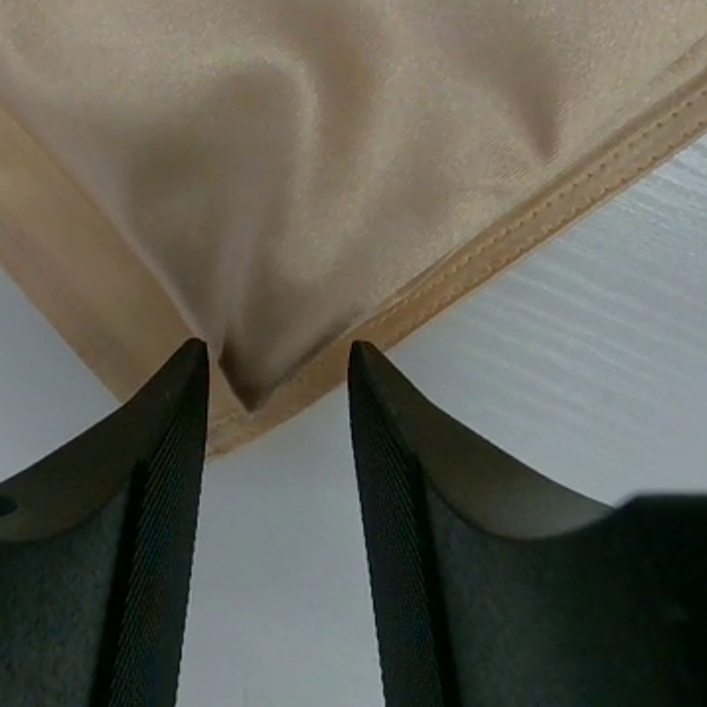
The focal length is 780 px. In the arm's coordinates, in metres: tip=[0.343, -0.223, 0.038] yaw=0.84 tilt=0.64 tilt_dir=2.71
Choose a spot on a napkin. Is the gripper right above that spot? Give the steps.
Napkin: pixel (313, 28)
Where the gripper would land: (295, 331)
Error right in the image: about 0.002 m
Error up in the image: about 0.062 m
Image right, in the arm's axes = (cos(yaw), sin(yaw)) = (cos(0.84), sin(0.84)) = (0.667, 0.745)
Image up, in the arm's axes = (-sin(yaw), cos(yaw)) = (-0.745, 0.667)
Move = error right * image right + error up * image up = 0.002 * (0.667, 0.745) + 0.062 * (-0.745, 0.667) = (-0.045, 0.043) m
Target = tip + move = (0.343, -0.223) + (-0.045, 0.043) = (0.298, -0.180) m
Distance to move = sqrt((-0.045)^2 + 0.043^2) = 0.062 m
Lined up (within 0.02 m)? 0.062 >= 0.02, so no
